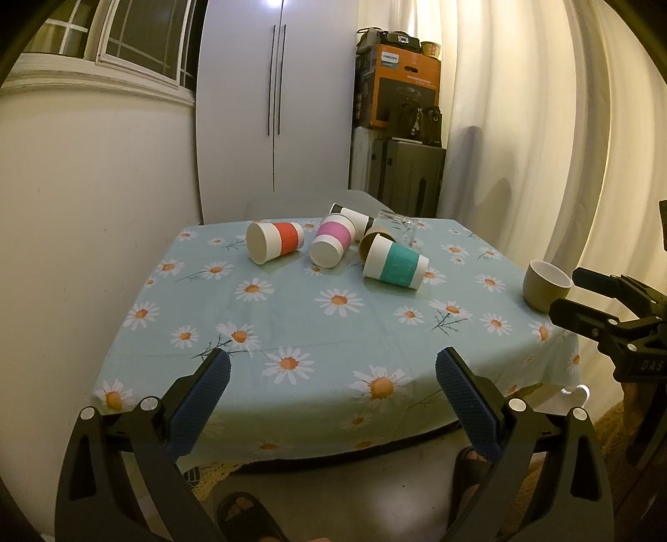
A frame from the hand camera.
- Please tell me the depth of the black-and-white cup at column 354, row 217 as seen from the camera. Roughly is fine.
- 52 cm
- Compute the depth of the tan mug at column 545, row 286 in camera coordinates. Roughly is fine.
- 33 cm
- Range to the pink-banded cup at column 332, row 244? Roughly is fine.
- 42 cm
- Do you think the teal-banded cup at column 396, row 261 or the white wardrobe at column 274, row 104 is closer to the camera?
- the teal-banded cup
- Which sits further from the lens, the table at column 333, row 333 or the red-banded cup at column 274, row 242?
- the red-banded cup
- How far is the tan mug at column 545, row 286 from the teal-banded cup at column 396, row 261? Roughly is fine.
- 27 cm
